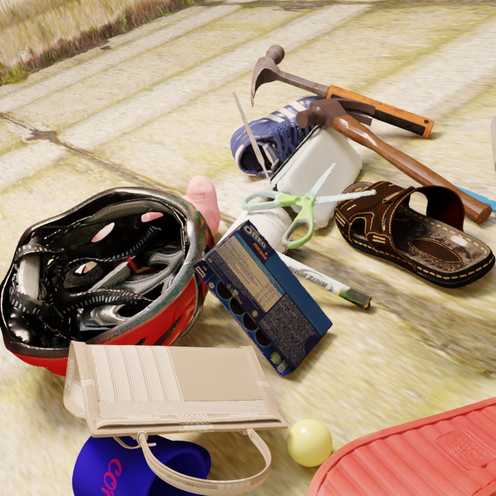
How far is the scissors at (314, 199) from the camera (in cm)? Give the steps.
Opposite edges: (287, 248), (371, 189)
Physical size parallel to the image plane ≈ 13.0 cm
Size in the image = √((371 − 287)² + (248 − 189)²) = 103 px
Focal length ≈ 630 px
Distance from the camera = focal length × physical size ÷ size in the image = 630 × 13.0 ÷ 103 = 79.5 cm
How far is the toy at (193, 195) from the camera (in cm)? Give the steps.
Opposite edges: (96, 233), (219, 226)
Physical size parallel to the image plane ≈ 17.4 cm
Size in the image = √((219 − 96)² + (233 − 226)²) = 123 px
Distance from the camera = focal length × physical size ÷ size in the image = 630 × 17.4 ÷ 123 = 89.1 cm
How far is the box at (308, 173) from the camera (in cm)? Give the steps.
Opposite edges: (336, 131), (282, 192)
Physical size parallel to the image plane ≈ 12.4 cm
Size in the image = √((336 − 282)² + (192 − 131)²) = 81 px
Distance from the camera = focal length × physical size ÷ size in the image = 630 × 12.4 ÷ 81 = 96.4 cm
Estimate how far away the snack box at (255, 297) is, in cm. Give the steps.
Opposite edges: (219, 240), (310, 352)
Physical size parallel to the image plane ≈ 15.1 cm
Size in the image = √((310 − 219)² + (352 − 240)²) = 144 px
Distance from the camera = focal length × physical size ÷ size in the image = 630 × 15.1 ÷ 144 = 66.1 cm
